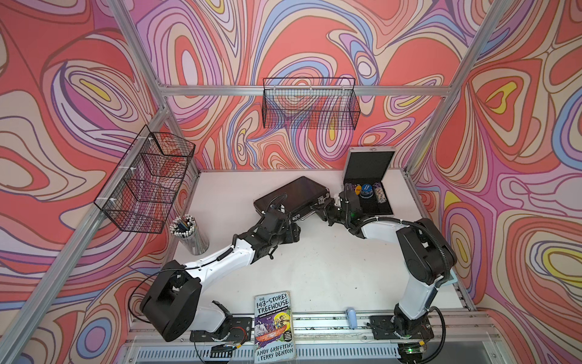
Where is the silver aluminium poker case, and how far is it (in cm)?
(367, 168), 105.4 cm
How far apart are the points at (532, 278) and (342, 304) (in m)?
0.55
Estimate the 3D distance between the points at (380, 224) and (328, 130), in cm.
60.4
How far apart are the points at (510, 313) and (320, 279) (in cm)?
59.3
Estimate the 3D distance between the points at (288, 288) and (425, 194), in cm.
82.6
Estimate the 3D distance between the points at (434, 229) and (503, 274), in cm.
39.3
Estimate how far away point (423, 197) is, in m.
1.14
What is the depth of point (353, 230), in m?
0.73
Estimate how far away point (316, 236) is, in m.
0.97
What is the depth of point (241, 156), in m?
1.19
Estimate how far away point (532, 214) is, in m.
0.61
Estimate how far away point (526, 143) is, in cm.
63.6
